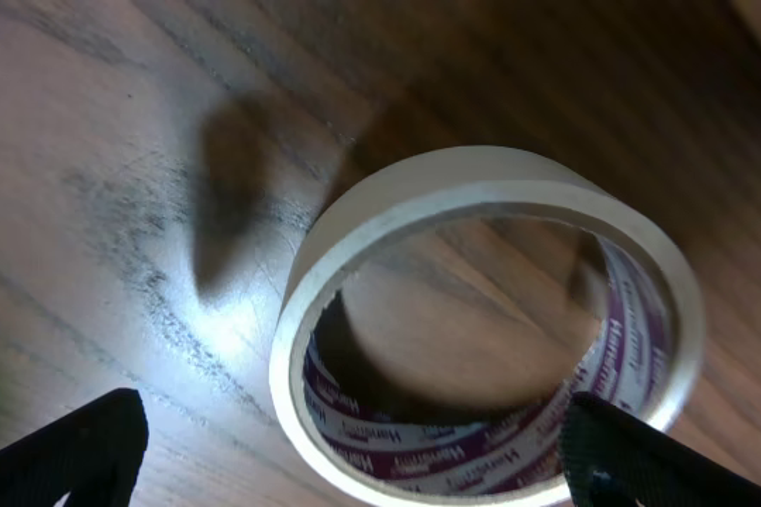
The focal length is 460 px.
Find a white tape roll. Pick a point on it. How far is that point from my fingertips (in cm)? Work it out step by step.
Where the fingertips would meet: pixel (345, 416), depth ≈ 9.5 cm
White tape roll: pixel (481, 464), depth ≈ 12.1 cm
Forward = object depth − fingertip depth = 12.1 − 9.5 = 2.6 cm
Right of the fingertips ≈ 3.6 cm
Down from the fingertips ≈ 2.2 cm
Total distance = √(forward² + right² + down²) = √(2.6² + 3.6² + 2.2²) = 5.0 cm
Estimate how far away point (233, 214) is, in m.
0.105
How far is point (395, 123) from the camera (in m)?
0.095
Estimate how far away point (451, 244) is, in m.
0.107
